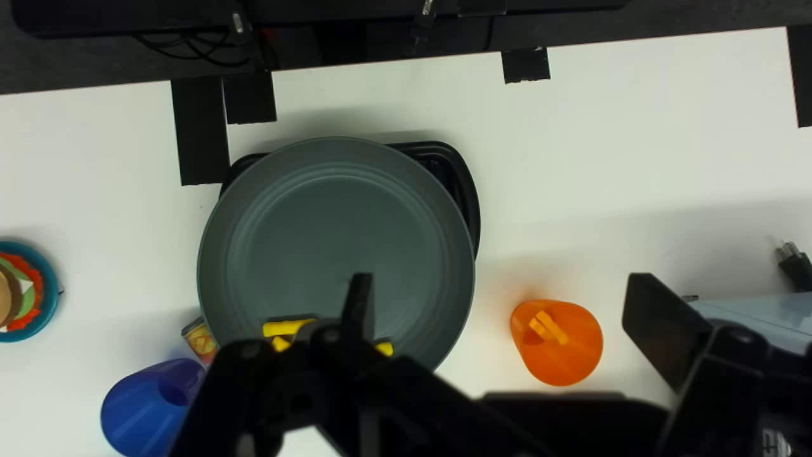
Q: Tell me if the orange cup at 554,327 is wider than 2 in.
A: Yep
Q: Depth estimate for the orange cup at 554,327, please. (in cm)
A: Its depth is about 41.9 cm.
